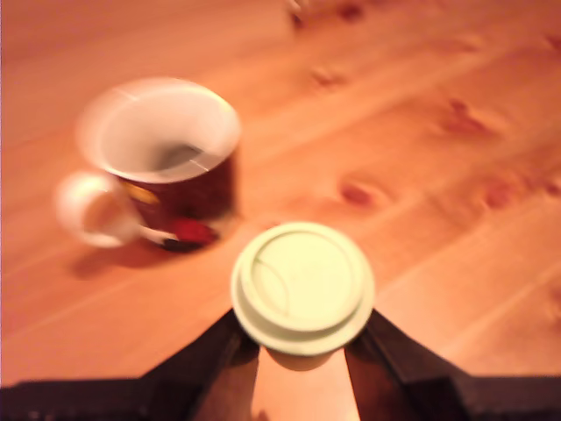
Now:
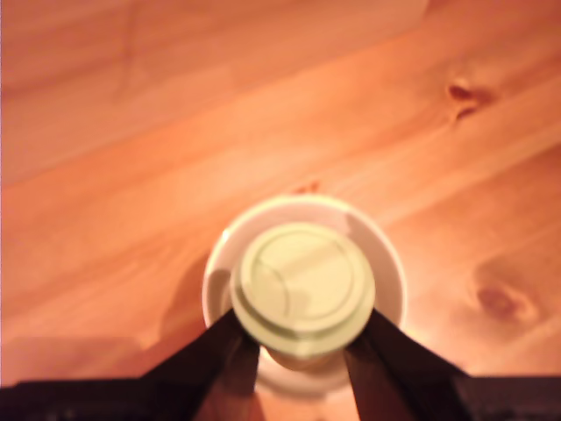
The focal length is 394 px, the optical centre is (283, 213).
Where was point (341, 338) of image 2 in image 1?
moved
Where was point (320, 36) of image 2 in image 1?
[214, 51]
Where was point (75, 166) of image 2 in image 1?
[29, 145]
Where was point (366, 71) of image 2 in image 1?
[254, 76]
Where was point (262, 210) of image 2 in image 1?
[142, 100]
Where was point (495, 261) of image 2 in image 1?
[354, 171]
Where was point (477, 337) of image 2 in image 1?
[341, 218]
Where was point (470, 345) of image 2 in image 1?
[336, 223]
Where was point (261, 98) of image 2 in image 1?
hidden
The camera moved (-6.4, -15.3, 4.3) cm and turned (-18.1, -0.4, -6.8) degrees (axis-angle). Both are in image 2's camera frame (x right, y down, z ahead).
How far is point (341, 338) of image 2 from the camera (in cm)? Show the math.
Match in image 1: it moved, so can't triangulate
Estimated depth ~ 9.7 cm
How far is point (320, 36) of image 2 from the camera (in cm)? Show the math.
Match in image 1: (214, 51)
Lens distortion: small
With the camera's turn undone = (214, 51) rotated by (18.1, 0.4, 6.8) degrees = (234, -132)
Shift in y = -132 - 36 = -168 px
Pixels from centre = -132 - 213 = -345 px
Depth = (focal length * move down - pixels from centre * move ahead) / shift = (394 * (-15.3) - (-345) * 4.3) / (-168) = (-6028.2 - (-1483.5)) / (-168) = -4544.7 / (-168) = 27.1 cm
